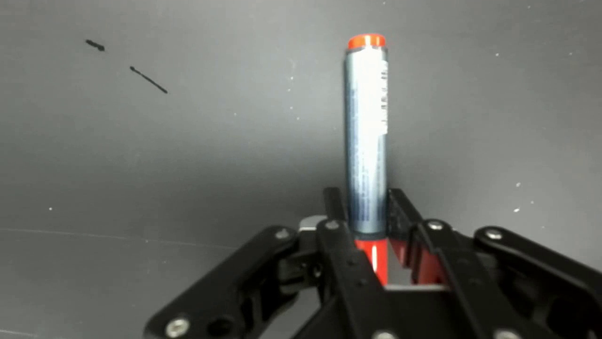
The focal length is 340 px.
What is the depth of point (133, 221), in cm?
18.5
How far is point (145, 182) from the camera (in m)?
0.183
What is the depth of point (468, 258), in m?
0.100
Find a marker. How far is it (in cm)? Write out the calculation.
Location: (367, 64)
Opposite edges: (346, 159), (385, 159)
Size in pixels = 385 - 346 = 39 px
True size ≈ 1.9 cm
Depth = focal length * true size / size in pixels = 340 * 1.9 / 39 = 16.6 cm
